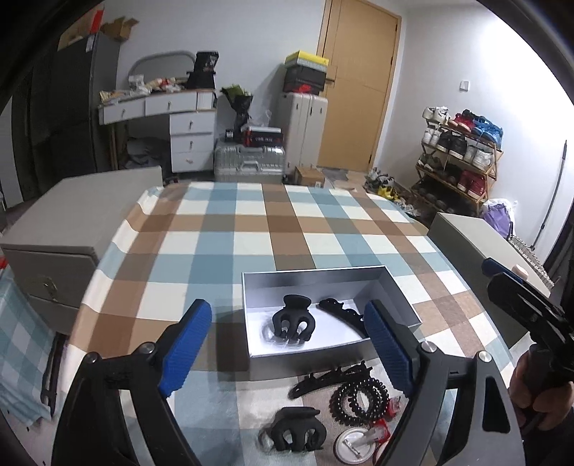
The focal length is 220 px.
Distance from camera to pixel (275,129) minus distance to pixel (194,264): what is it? 100.9 centimeters.
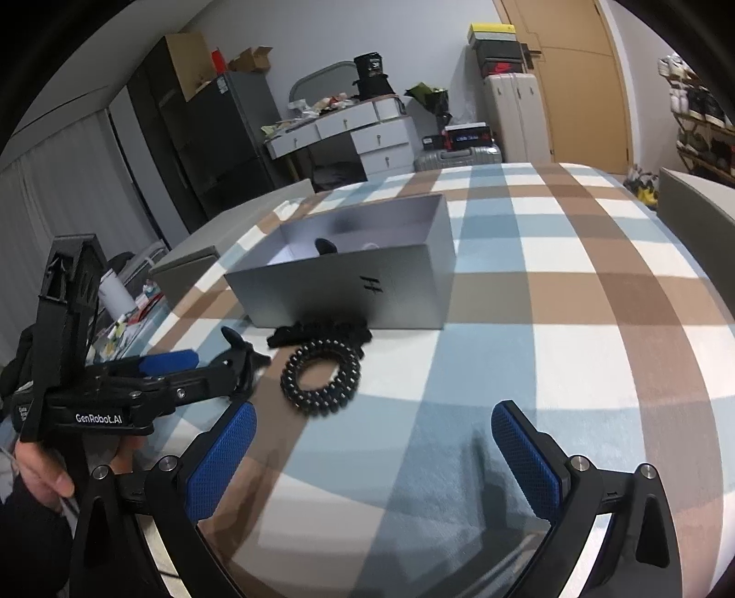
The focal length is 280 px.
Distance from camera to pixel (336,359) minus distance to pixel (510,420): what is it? 10.1 centimeters.
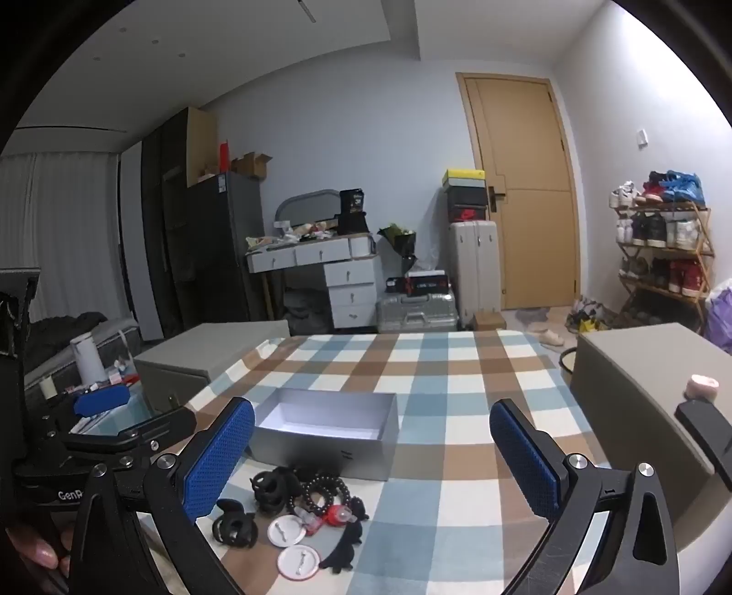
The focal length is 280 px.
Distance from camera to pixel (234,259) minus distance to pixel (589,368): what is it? 154.4 centimeters.
